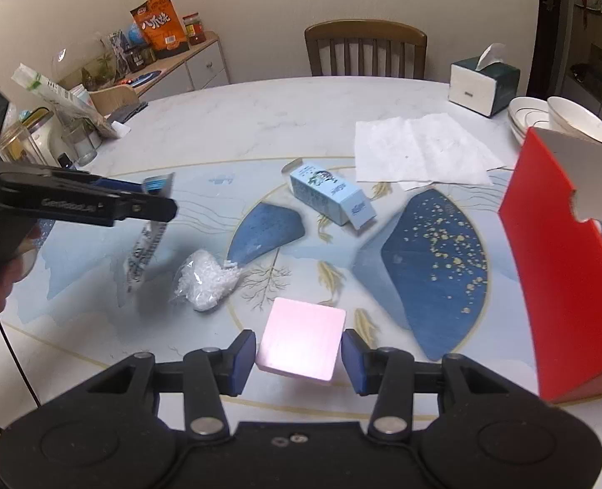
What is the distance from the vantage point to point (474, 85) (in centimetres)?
40.1

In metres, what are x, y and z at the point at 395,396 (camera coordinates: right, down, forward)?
(0.023, 0.037, 0.068)

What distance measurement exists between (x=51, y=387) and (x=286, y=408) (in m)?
0.25

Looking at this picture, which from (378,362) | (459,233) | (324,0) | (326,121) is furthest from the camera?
(324,0)

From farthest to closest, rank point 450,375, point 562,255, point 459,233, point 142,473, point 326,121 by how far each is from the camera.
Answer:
point 326,121
point 459,233
point 562,255
point 450,375
point 142,473

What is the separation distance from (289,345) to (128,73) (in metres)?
1.20

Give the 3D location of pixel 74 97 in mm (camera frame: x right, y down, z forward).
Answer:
(-458, -310, 459)

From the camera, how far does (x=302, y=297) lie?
255 millimetres

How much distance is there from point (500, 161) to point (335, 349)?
1.177 feet

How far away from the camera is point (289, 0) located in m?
0.91

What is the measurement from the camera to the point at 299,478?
0.04 meters

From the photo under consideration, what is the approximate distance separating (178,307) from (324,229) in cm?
15.5

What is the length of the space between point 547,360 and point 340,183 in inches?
9.45

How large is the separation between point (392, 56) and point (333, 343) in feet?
3.89

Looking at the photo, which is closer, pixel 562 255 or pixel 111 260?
pixel 562 255

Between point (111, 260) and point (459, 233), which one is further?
point (111, 260)

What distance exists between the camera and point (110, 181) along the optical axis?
237mm

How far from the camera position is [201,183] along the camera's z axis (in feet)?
1.25

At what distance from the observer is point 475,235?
273mm

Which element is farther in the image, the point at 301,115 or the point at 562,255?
the point at 301,115

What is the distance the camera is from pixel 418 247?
0.27 meters

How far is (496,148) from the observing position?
363mm

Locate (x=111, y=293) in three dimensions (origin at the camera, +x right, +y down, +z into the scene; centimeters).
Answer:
(-20.1, 5.0, 28.4)
